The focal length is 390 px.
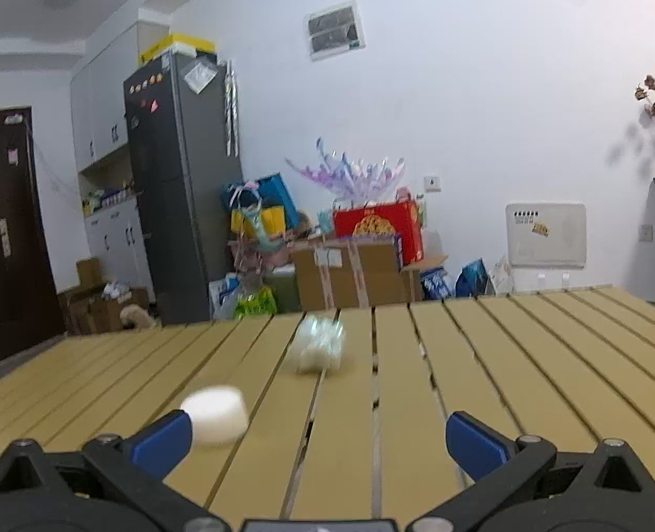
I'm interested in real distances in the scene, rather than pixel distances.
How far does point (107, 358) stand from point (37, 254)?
3043mm

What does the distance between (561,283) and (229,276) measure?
1.86 metres

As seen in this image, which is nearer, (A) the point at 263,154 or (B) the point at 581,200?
(B) the point at 581,200

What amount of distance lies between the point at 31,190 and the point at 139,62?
4.842 ft

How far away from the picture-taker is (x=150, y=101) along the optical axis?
2133 mm

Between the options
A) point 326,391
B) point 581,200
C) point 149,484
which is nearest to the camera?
point 149,484

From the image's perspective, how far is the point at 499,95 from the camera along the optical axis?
179.0 centimetres

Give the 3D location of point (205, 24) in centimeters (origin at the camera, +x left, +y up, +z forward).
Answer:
(90.6, 189.5, 247.6)

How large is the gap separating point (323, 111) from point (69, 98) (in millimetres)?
2689

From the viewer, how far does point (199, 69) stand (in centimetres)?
221.8

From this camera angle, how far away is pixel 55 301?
2.87 meters

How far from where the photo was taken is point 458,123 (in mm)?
1927

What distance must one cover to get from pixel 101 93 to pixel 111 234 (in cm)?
128.2

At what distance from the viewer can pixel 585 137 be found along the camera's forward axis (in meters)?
1.61

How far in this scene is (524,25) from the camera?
1617 millimetres

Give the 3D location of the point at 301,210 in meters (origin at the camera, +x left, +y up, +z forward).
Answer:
(0.156, 0.346, 2.387)

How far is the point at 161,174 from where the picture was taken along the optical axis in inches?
87.29

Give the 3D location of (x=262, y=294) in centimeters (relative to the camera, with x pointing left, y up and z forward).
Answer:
(36.7, -15.7, 216.3)

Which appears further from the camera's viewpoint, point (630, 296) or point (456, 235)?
point (456, 235)

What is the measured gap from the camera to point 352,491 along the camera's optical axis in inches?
9.15

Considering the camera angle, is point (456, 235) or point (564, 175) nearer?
point (564, 175)

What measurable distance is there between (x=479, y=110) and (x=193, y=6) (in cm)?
232.3

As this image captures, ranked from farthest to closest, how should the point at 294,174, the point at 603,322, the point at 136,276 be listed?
the point at 136,276
the point at 294,174
the point at 603,322
